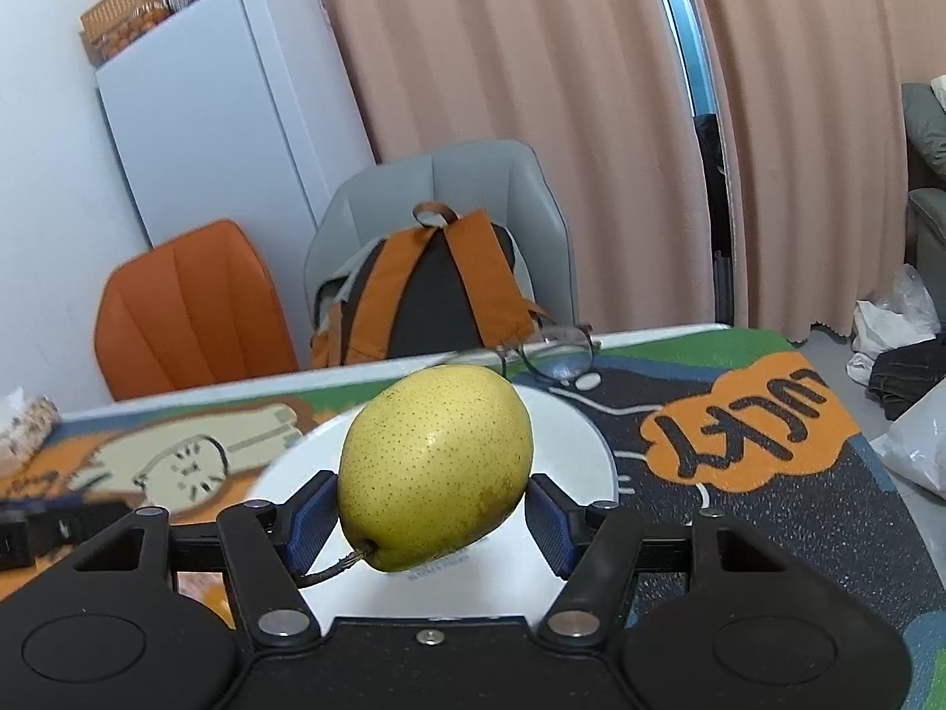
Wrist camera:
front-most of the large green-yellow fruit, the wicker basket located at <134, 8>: the large green-yellow fruit
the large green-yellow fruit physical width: 2 in
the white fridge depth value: 37 in
